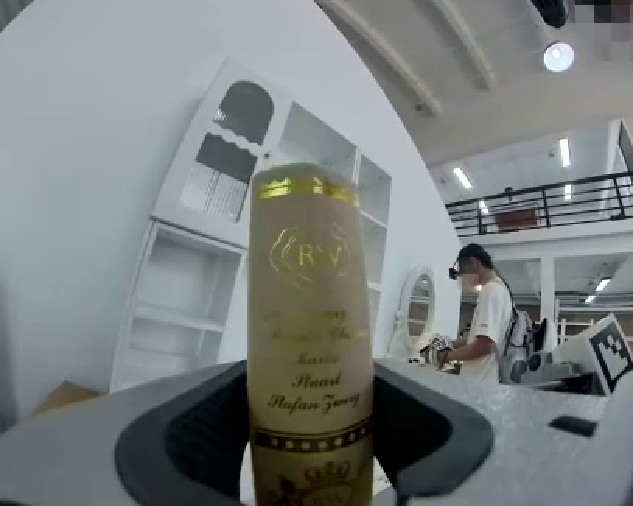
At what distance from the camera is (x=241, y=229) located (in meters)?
0.69

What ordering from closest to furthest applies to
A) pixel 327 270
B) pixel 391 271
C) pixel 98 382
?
pixel 327 270, pixel 98 382, pixel 391 271

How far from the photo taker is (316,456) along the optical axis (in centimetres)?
7.1

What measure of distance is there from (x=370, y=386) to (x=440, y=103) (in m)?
6.96

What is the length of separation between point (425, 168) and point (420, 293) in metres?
1.22

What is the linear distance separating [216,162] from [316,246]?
27.44 inches

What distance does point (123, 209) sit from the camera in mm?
660

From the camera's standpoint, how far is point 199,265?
2.695 ft

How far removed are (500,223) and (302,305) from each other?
5.85 m

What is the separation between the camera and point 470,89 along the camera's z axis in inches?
172.90

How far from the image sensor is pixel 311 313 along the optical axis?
84mm

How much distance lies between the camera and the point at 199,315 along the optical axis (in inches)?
30.04

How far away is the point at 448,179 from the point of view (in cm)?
544.0

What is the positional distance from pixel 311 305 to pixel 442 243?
2.50 metres

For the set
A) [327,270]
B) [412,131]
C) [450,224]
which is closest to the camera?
[327,270]

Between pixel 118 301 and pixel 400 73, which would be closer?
pixel 118 301

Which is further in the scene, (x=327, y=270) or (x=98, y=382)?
(x=98, y=382)

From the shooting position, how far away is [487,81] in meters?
4.09

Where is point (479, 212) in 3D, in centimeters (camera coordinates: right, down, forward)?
(365.8, -89.1, 468.5)

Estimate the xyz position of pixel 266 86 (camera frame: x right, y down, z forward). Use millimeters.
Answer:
(-183, -639, 772)

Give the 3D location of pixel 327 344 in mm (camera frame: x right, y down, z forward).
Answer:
(4, 33, 82)

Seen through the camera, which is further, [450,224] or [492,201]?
[492,201]

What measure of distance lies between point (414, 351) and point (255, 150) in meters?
1.72
